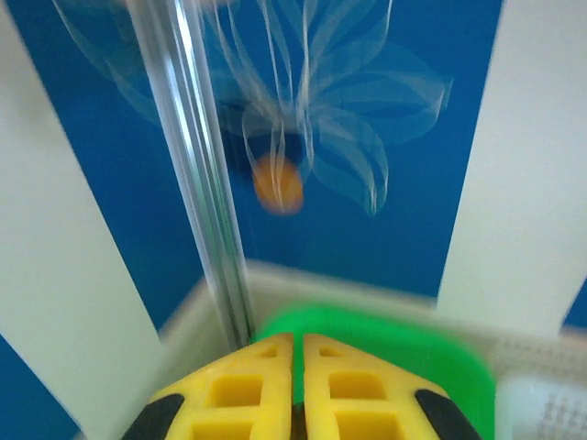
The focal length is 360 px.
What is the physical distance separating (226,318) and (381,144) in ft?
1.14

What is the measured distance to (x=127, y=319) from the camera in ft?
1.17

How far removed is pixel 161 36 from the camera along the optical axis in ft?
1.04

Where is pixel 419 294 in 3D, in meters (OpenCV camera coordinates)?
(0.148, 0.089, 0.424)

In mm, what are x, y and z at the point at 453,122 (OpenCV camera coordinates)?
(135, -82, 303)

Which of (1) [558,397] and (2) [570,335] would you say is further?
(2) [570,335]

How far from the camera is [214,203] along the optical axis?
0.43m

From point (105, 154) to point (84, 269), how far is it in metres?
0.10

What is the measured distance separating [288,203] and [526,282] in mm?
262

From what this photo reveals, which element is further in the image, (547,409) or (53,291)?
(547,409)

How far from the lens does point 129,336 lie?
36.3 centimetres

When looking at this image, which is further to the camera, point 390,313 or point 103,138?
point 390,313

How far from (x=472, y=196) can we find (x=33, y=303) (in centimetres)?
37.5

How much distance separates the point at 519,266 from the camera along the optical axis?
1.169 feet

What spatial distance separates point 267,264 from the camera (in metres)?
0.49

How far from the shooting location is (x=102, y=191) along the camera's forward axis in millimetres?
306

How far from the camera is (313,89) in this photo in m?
0.33

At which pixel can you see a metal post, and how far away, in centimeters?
[198,183], 40.6 centimeters
